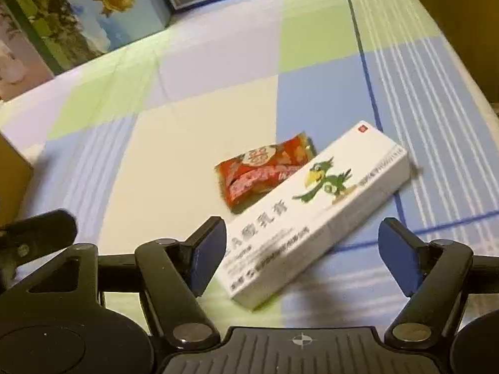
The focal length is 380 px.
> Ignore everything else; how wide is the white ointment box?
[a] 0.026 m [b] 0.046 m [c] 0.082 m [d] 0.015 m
[b]
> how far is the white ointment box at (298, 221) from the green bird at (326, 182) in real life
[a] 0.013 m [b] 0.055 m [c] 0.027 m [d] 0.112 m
[c]
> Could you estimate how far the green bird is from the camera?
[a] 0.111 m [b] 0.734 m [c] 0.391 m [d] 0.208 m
[d]
